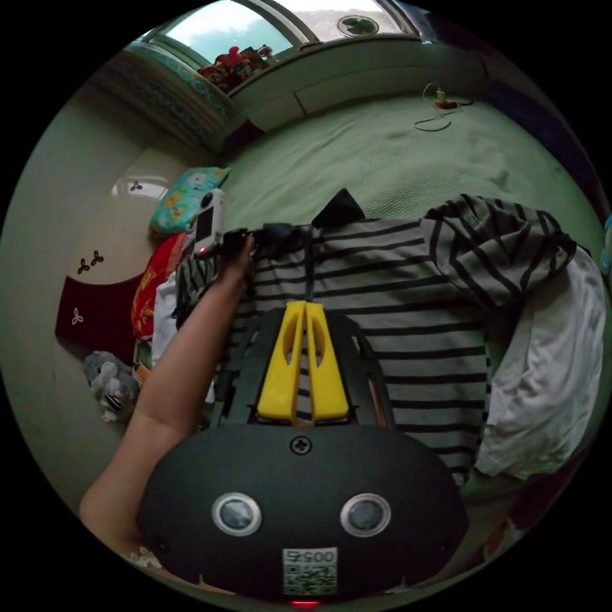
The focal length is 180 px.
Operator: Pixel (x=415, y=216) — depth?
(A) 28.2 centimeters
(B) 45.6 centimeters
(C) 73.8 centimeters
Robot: A
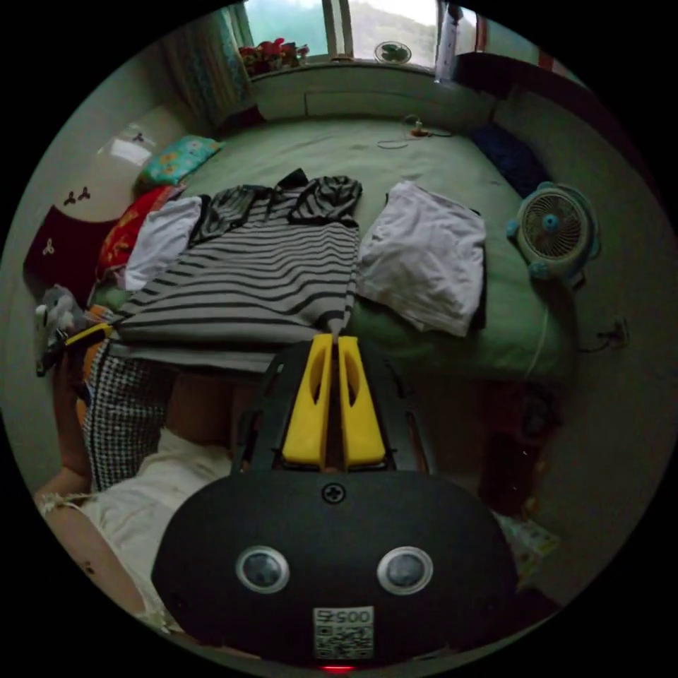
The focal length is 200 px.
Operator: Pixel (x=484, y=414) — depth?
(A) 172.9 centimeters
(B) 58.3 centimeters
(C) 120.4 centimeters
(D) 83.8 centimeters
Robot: D
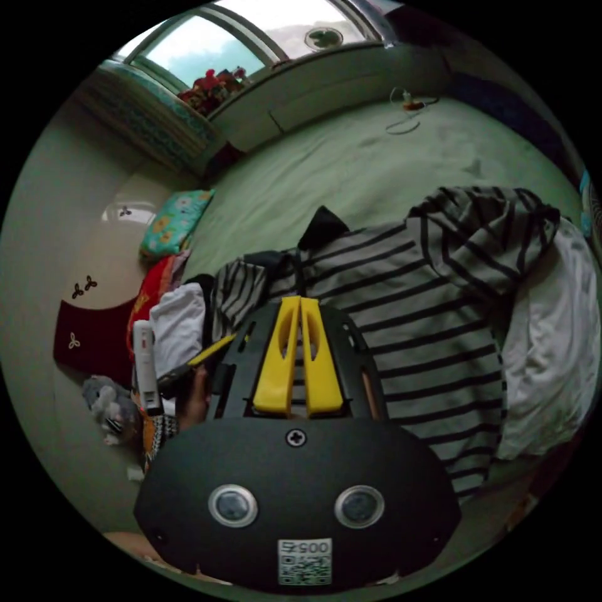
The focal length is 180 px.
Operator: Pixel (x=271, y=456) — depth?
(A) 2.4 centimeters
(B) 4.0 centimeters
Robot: B
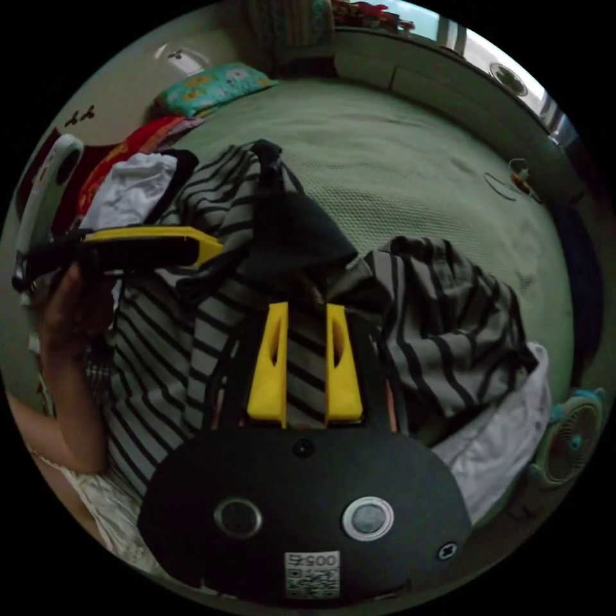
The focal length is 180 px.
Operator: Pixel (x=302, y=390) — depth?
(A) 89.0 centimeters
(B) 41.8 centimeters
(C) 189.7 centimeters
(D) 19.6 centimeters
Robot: D
